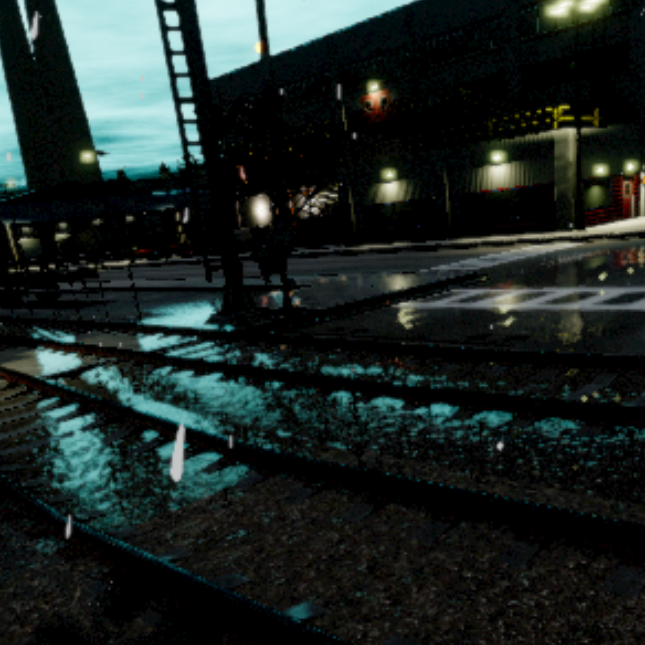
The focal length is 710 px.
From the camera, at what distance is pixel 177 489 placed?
7.24 meters

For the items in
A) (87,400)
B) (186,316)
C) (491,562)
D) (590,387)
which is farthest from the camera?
(186,316)

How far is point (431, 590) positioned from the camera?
4471 mm

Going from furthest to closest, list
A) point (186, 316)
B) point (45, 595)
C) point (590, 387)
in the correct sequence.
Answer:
point (186, 316)
point (590, 387)
point (45, 595)

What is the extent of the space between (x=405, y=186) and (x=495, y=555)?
41453 mm

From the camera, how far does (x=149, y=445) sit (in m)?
8.81

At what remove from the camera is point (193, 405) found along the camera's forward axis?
10918 mm

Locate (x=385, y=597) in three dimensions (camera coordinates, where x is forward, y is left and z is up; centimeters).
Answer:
(448, -42, -185)

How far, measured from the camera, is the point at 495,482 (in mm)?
6388

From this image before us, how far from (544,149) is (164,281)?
20429 mm

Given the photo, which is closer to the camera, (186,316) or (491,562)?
(491,562)

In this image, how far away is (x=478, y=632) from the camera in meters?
3.91

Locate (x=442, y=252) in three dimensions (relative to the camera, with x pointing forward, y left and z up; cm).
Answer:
(3688, -619, 326)

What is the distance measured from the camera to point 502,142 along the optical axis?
39372mm

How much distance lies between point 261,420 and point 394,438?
2.31 metres

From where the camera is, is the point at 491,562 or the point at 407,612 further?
the point at 491,562

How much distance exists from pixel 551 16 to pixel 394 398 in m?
42.2

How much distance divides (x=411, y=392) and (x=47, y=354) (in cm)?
1092

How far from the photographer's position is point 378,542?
5333mm

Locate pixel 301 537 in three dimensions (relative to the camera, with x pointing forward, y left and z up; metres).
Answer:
(5.63, 0.17, -1.79)

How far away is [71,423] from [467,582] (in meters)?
7.59

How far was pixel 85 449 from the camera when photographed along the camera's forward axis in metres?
9.12
